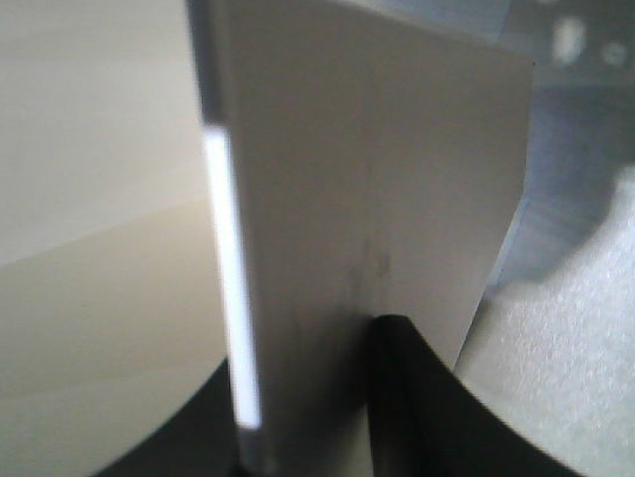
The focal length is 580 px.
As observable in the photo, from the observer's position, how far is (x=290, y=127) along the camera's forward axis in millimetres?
81

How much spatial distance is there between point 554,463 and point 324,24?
0.066 m

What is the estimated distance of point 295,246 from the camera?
0.275ft

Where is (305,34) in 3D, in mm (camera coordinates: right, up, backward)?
(-2, 29, -81)

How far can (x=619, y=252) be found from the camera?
56.0 centimetres

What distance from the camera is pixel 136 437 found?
12.42 inches

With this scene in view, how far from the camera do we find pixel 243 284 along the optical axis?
0.242ft

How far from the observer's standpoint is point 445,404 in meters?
0.085

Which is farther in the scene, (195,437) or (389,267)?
(389,267)

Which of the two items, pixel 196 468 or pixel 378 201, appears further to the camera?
pixel 378 201

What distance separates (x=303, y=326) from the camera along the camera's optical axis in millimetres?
87

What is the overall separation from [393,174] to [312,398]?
0.046m

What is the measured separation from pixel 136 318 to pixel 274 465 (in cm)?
28.0

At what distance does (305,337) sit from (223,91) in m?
0.040

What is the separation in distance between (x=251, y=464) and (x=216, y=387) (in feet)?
0.055

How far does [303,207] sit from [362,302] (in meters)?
0.028

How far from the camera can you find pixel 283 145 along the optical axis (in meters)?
0.079

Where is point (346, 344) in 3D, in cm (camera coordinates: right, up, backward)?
(0.5, -1.8, -10.1)

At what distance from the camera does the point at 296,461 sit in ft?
0.285

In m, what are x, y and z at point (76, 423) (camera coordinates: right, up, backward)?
(-0.116, -0.089, -0.288)

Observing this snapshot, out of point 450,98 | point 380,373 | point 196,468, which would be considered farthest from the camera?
point 450,98

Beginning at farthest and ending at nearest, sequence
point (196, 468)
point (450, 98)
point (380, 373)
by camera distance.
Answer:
point (450, 98)
point (380, 373)
point (196, 468)
